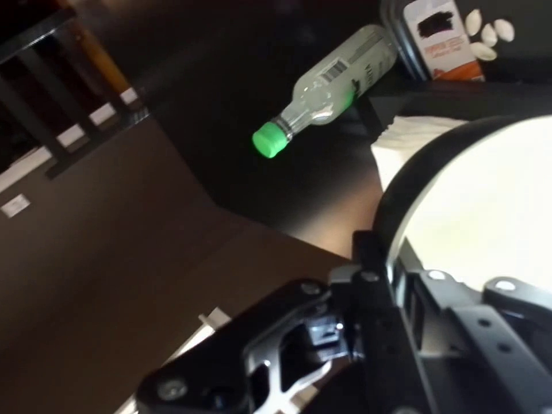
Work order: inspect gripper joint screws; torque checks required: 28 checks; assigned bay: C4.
<question>Depth estimate for the spot at x=111, y=258, please. Tell me briefly.</question>
<answer>Somewhere near 2.47m.</answer>
<question>Range to the spot at x=358, y=268? Tell me briefly.</question>
<answer>0.13m.</answer>
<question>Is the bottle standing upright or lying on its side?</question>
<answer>Lying on its side</answer>
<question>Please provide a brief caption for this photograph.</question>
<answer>Robot gripper above a dark tabletop</answer>
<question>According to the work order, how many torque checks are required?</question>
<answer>28 checks</answer>
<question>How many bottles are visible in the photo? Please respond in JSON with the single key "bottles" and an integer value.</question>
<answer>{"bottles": 1}</answer>
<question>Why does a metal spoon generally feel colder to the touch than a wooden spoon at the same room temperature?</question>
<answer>Metal conducts heat away from the skin more quickly than wood does.</answer>
